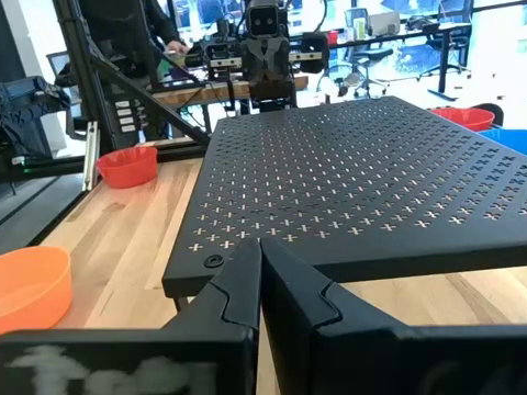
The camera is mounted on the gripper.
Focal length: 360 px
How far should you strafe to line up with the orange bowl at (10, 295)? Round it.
I'd say 25cm left.
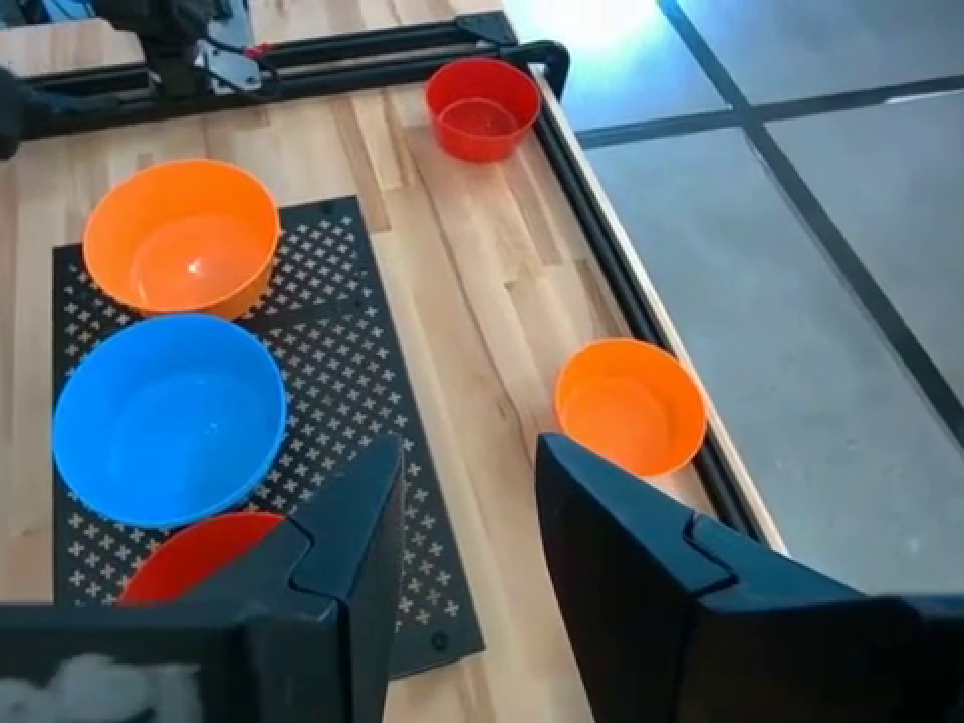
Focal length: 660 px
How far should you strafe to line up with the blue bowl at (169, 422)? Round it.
I'd say 16cm left.
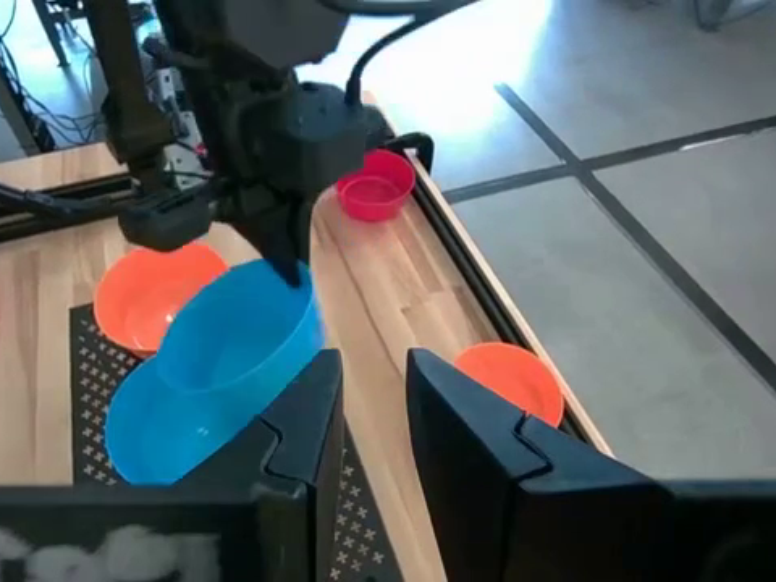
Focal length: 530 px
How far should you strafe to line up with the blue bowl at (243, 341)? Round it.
I'd say 8cm left.
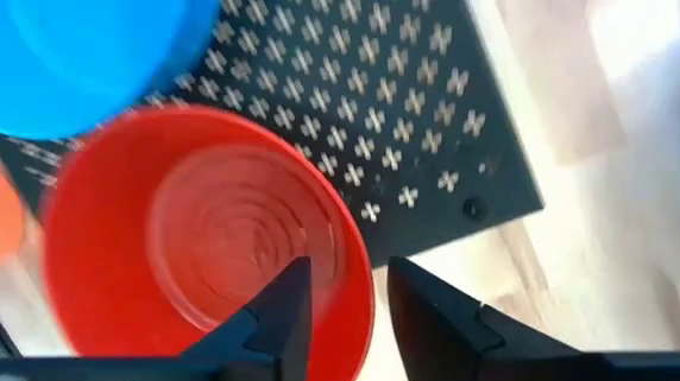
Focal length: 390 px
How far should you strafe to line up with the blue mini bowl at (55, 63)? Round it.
I'd say 12cm left.
